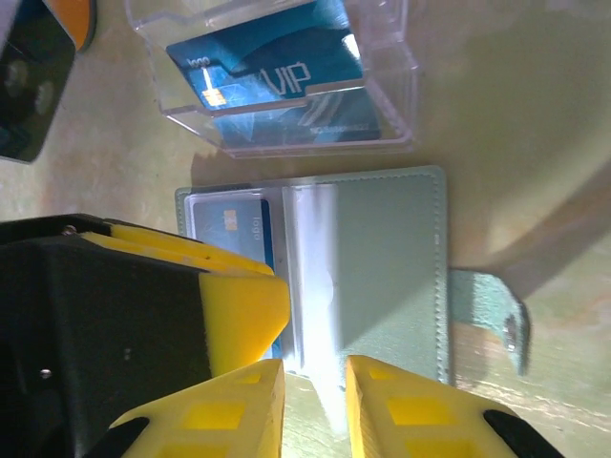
From the viewpoint of this photo, the point at [85, 279] is 8 cm away.
Judging by eye, the point at [88, 202] is 30 cm from the camera.
The point at [548, 322] has a depth from the camera of 13 cm.
Looking through the camera, the point at [379, 193] is about 16 cm away.
The z-distance from the camera to the point at [202, 61] is 16 cm.
The point at [176, 326] appears at a camera distance of 9 cm.
The distance of the point at [88, 202] from the point at [379, 193] is about 26 cm.
The distance between the camera and the point at [427, 22] comes out to 14 cm.
